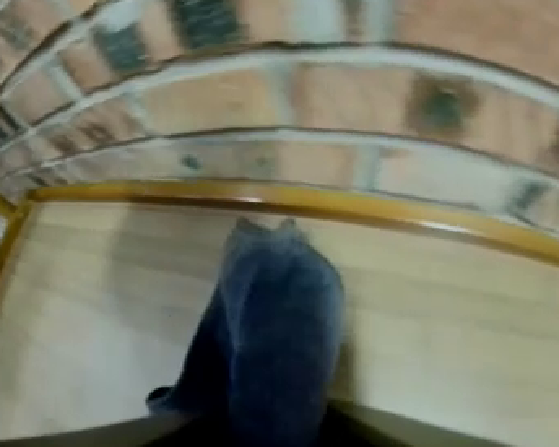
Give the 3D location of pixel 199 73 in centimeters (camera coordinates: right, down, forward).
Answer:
(-5.3, -10.4, 15.8)

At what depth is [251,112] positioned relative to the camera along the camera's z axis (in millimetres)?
178

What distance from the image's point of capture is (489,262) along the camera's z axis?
10.4 centimetres

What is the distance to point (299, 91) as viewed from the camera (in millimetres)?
156

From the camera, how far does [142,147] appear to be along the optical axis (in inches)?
9.12

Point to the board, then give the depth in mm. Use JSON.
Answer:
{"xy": [501, 348], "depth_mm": 81}

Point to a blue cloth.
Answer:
[272, 312]

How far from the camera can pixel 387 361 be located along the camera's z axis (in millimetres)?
89

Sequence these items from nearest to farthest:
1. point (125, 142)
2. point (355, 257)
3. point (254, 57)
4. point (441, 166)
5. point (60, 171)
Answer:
point (355, 257) → point (254, 57) → point (441, 166) → point (125, 142) → point (60, 171)

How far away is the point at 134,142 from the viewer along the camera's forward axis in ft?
0.74

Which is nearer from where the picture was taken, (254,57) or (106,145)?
(254,57)

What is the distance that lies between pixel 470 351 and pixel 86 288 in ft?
0.76

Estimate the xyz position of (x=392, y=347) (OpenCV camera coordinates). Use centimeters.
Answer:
(5.1, 5.2, 9.2)

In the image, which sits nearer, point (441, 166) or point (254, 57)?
point (254, 57)

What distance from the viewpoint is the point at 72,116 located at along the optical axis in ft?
0.67

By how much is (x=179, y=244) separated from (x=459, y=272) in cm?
15.6

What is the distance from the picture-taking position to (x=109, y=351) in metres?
0.11

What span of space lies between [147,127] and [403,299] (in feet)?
0.79

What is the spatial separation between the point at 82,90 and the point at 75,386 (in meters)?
0.24
